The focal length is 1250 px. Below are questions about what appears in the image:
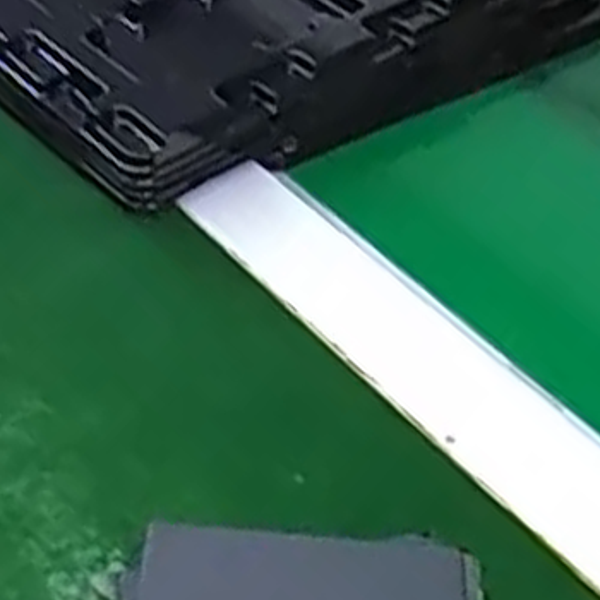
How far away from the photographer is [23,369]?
1.304ft

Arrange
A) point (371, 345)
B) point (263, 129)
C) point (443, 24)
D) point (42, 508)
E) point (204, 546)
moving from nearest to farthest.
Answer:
point (204, 546) → point (42, 508) → point (371, 345) → point (263, 129) → point (443, 24)

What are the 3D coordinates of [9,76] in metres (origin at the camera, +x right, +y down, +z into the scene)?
(-0.113, -0.087, 0.475)

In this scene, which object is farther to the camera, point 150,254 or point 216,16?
point 216,16

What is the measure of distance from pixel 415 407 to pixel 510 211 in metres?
0.111

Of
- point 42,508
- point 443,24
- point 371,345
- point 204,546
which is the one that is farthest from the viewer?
point 443,24

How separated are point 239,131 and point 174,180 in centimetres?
3.0

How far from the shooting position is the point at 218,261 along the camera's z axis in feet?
1.448

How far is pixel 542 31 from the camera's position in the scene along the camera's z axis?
0.550 metres

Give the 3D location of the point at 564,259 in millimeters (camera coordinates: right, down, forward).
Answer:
(97, -15, 470)

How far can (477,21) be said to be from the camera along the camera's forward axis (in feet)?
1.740

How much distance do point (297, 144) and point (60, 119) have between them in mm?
95

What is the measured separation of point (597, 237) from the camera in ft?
1.556

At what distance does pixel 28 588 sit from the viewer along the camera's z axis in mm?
346

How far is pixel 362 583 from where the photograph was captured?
12.92 inches

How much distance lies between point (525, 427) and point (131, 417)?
12.3cm

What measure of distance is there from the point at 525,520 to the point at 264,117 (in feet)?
0.566

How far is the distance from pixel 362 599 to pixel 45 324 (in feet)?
0.487

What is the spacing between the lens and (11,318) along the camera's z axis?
41.3cm

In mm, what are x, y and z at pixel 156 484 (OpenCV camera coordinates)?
(-42, 54, 371)

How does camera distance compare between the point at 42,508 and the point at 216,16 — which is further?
the point at 216,16

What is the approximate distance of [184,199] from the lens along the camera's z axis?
1.485 feet

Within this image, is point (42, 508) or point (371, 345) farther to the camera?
point (371, 345)
